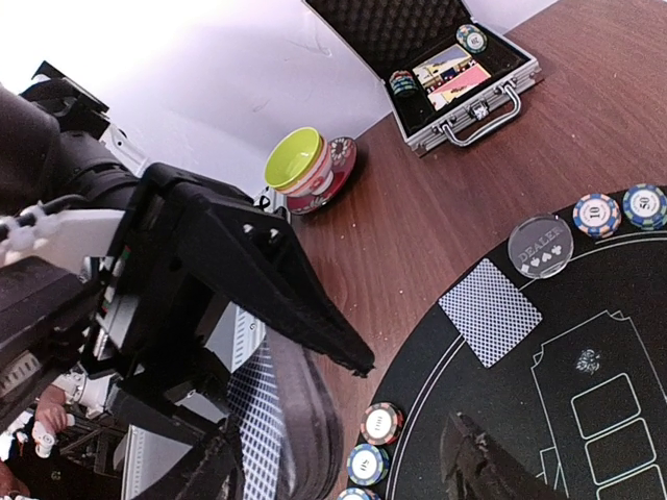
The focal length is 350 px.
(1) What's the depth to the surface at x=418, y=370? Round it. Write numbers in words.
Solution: Thirty centimetres
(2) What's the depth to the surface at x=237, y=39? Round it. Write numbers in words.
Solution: Fifty-one centimetres
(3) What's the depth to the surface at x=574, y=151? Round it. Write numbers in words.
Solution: Twenty-nine centimetres
